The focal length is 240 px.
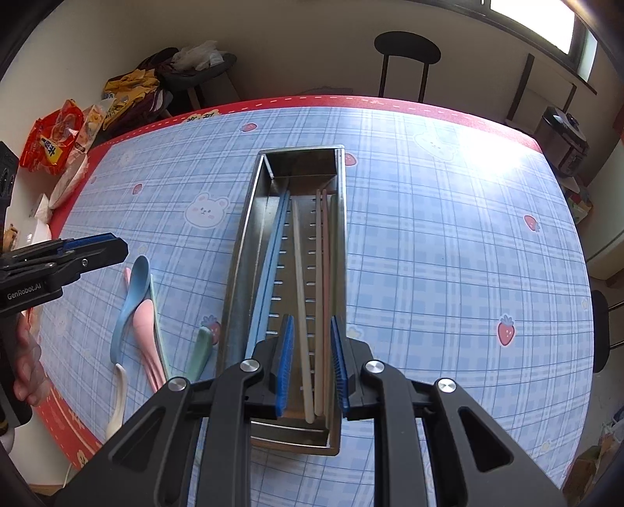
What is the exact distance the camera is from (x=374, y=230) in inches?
9.39

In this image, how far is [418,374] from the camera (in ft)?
0.577

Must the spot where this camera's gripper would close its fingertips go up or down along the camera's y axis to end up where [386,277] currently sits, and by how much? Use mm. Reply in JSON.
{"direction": "up", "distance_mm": 20}

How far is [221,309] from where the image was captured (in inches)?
8.83

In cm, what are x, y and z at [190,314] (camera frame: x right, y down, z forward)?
(-12.6, 5.8, 22.6)

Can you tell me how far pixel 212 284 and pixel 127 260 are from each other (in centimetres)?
16.3

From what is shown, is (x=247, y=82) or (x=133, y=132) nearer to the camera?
(x=133, y=132)

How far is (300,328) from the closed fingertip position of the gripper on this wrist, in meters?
0.080

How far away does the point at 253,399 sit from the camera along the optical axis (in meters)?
0.065

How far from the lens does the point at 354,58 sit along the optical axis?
758mm

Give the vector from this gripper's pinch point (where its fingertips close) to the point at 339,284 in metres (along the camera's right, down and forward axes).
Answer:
(0.020, -0.018, 0.048)

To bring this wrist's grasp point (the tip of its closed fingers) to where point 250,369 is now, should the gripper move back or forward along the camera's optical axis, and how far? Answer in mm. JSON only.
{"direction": "back", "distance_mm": 54}

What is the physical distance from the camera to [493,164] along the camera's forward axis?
0.258 meters

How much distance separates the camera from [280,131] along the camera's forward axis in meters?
0.329

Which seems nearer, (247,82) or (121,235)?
(121,235)

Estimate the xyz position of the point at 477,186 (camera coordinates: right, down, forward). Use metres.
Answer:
(0.217, -0.095, 0.246)

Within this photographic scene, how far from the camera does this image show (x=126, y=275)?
0.825ft

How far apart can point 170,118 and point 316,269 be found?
0.530 meters

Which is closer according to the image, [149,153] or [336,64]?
[149,153]

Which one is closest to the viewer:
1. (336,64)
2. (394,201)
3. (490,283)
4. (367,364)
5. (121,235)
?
(367,364)

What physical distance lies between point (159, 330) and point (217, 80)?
3.855ft

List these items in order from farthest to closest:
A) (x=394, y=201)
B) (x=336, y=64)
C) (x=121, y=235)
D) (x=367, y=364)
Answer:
(x=336, y=64), (x=121, y=235), (x=394, y=201), (x=367, y=364)

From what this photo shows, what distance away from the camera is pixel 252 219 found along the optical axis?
0.227 metres

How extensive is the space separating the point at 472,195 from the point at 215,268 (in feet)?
1.037

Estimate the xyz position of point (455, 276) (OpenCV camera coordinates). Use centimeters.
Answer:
(14.4, 1.7, 20.6)

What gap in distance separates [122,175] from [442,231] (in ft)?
1.880

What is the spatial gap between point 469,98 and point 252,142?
1.131m
